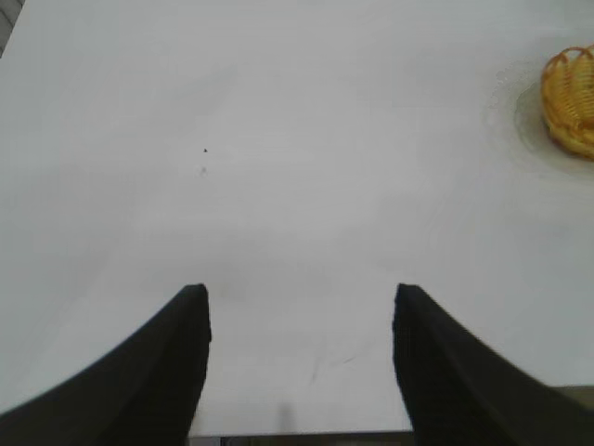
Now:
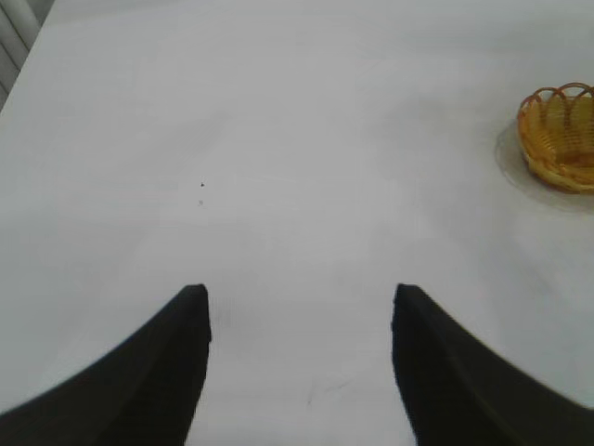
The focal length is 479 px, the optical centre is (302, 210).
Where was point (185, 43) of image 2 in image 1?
out of view
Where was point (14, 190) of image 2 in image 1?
[10, 153]
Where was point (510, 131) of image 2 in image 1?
[531, 93]
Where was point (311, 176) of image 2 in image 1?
[319, 140]
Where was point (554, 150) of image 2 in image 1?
[577, 116]
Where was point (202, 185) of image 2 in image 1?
[206, 150]
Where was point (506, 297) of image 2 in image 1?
[518, 271]
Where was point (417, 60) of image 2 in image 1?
[434, 13]
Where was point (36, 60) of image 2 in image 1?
[29, 11]
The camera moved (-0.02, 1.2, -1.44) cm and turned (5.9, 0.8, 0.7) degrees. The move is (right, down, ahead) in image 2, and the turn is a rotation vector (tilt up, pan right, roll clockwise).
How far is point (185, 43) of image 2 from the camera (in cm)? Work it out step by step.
Match in image 1: out of view, so can't triangulate
Depth ≈ 48.6 cm
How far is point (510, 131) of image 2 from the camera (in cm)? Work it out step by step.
Match in image 1: (531, 93)
Lens distortion: small
Corrected for the turn = (531, 93) rotated by (-5.9, -0.8, -0.7) degrees = (517, 142)
Parallax in y = 142 - 131 = 11 px
Pixels from centre = 142 - 210 = -68 px
Depth = (focal length · move down - pixels from centre · move ahead) / parallax = (479 · 1.2 - (-68) · (-1.44)) / 11 = (574.8 - 97.92) / 11 = 476.88 / 11 = 43.4 cm
